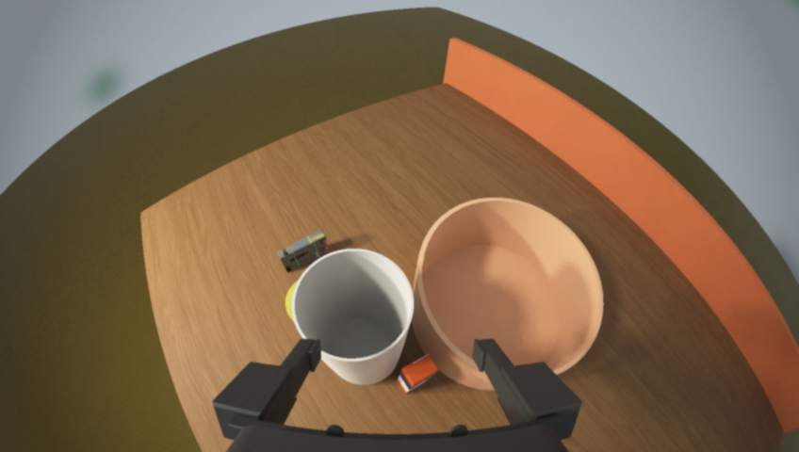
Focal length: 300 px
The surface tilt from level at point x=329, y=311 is 89 deg.
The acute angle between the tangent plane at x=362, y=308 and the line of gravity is 1 deg.
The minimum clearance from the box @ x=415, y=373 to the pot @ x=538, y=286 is 17 mm.
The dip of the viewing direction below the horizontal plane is 53 deg.
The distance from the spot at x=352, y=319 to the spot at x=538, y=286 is 249 mm.
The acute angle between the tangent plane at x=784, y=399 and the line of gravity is 0 deg.
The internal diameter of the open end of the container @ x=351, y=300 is 81 mm.
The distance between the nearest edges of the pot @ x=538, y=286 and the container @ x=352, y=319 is 18 mm.
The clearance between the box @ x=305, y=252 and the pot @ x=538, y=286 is 121 mm.
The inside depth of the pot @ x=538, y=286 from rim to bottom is 90 mm.
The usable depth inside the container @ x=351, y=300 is 148 mm.
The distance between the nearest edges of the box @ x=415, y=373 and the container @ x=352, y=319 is 10 mm.
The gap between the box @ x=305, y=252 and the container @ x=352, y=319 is 96 mm.
